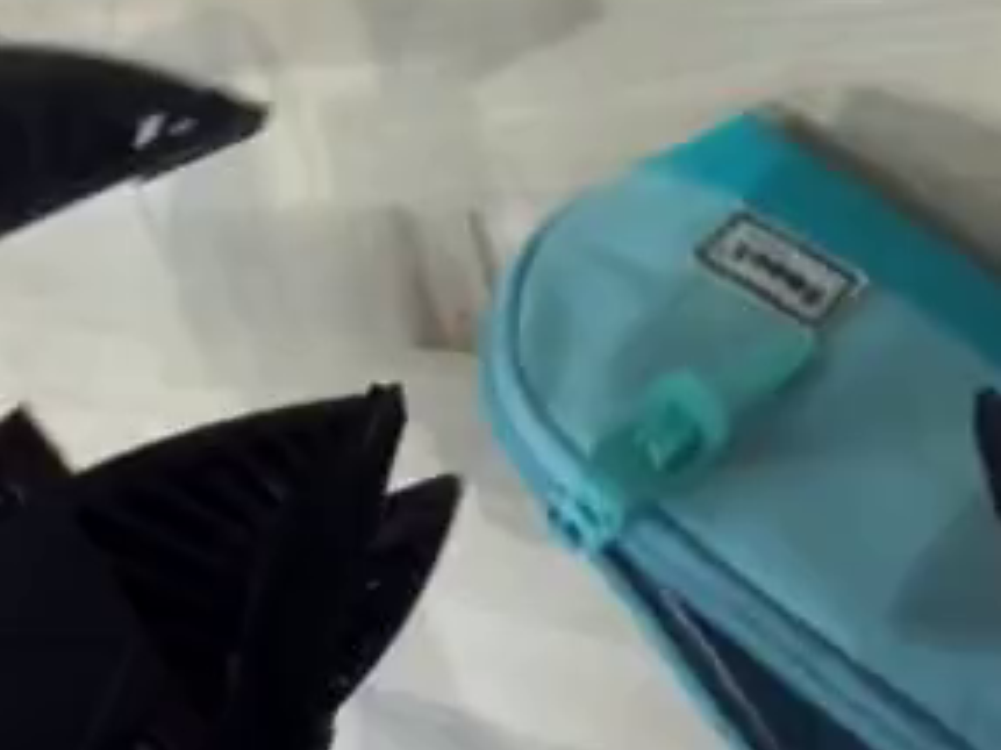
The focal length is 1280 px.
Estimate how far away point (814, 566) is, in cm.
22.4
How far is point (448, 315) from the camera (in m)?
0.399
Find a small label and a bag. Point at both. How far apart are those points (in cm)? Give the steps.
Small label: at (793, 277), depth ≈ 26.5 cm
Bag: at (748, 343), depth ≈ 25.1 cm
Difference in the image plane ≈ 1.7 cm
Depth difference = 26.5 − 25.1 = 1.4 cm
Straight-line distance = √(difference in the image plane² + depth difference²) = √(1.7² + 1.4²) = 2.2 cm
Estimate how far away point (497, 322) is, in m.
0.265
